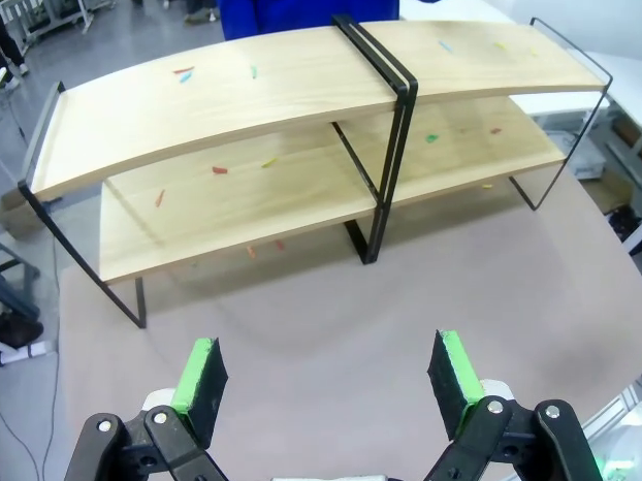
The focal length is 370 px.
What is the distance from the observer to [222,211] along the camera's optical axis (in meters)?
0.51

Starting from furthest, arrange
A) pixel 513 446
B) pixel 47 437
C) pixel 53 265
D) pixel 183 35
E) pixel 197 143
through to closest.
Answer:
pixel 183 35 > pixel 53 265 > pixel 47 437 > pixel 197 143 > pixel 513 446

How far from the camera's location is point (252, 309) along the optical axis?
60.3 centimetres

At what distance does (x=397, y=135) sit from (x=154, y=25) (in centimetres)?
314.6

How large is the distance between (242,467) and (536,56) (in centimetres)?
76.0

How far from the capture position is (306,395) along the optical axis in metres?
0.53

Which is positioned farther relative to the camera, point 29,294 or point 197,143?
point 29,294

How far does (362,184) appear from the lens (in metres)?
0.55

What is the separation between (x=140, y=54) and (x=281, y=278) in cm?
252.2

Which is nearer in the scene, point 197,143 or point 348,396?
point 197,143

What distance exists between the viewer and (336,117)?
36.5 centimetres

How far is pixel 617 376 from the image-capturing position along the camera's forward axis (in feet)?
1.71

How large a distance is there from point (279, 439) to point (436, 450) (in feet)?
0.77

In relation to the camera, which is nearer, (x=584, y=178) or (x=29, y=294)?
(x=29, y=294)

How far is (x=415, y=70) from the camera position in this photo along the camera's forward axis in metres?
0.40

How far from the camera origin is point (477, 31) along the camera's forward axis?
1.608 feet

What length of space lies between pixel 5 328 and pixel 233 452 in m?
1.35

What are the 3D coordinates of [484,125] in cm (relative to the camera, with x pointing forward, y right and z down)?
(62.9, 30.4, -21.4)

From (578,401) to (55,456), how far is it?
166.4cm

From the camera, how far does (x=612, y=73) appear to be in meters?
1.16

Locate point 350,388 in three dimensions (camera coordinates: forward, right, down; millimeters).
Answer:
(535, 45, 223)

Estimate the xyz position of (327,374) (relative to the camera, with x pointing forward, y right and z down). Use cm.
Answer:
(54.8, 1.0, 20.4)

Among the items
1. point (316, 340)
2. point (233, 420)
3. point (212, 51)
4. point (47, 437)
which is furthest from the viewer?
point (47, 437)
